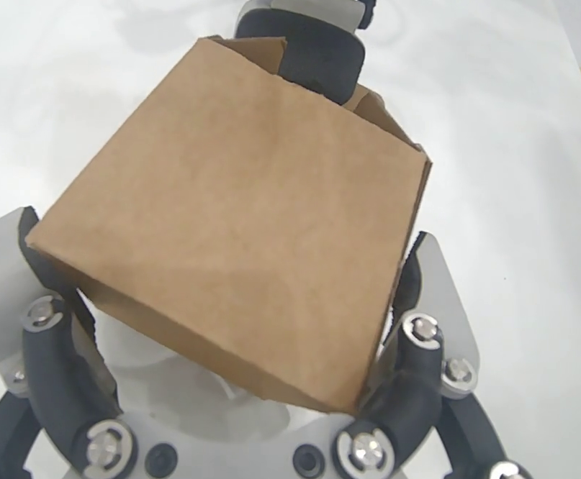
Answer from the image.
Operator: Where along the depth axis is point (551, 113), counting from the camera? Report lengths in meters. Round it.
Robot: 0.29 m.
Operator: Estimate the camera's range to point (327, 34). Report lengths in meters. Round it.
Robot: Depth: 0.14 m.
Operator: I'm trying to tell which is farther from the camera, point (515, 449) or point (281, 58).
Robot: The farther one is point (515, 449).
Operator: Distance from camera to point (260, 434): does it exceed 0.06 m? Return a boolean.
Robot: true
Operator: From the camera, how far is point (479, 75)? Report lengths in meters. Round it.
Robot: Close to 0.28 m.
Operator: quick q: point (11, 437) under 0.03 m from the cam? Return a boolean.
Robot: false
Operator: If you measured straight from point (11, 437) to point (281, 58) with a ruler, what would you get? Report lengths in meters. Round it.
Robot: Estimated: 0.15 m.
